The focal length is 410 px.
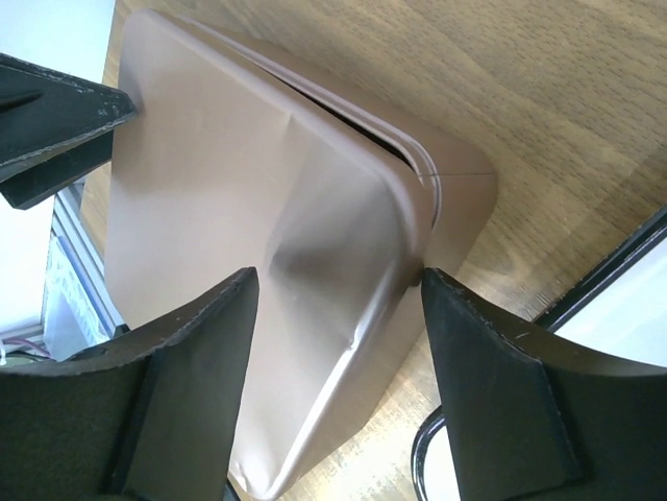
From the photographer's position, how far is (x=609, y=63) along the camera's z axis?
0.136m

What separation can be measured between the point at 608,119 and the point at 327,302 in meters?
0.115

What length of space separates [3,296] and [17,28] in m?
0.338

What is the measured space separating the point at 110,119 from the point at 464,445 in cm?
19.6

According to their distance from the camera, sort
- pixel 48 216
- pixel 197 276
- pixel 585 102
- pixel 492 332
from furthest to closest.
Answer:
pixel 48 216 > pixel 197 276 > pixel 585 102 > pixel 492 332

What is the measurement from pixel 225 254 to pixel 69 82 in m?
0.104

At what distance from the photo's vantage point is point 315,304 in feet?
0.490

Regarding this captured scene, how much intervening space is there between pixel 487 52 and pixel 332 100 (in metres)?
0.065

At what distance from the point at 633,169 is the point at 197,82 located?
171 mm

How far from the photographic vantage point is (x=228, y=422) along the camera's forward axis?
12.4 cm

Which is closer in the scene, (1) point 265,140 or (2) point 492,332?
(2) point 492,332

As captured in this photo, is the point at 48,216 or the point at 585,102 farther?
the point at 48,216

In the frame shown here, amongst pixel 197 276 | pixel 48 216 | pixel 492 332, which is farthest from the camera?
pixel 48 216

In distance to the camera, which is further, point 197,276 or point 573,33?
point 197,276

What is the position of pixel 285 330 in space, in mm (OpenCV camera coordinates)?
(-21, 30, 161)

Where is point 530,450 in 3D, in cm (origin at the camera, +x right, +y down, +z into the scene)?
(3.7, 3.8, 7.7)

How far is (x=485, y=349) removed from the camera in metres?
0.097

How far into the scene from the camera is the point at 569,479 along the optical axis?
0.216ft

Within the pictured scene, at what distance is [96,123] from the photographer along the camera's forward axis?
0.602ft

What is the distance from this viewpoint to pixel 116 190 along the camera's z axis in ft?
0.743

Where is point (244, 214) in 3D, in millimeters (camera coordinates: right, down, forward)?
(-39, -16, 172)

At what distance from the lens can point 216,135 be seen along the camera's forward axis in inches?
6.88

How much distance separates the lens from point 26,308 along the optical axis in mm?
553
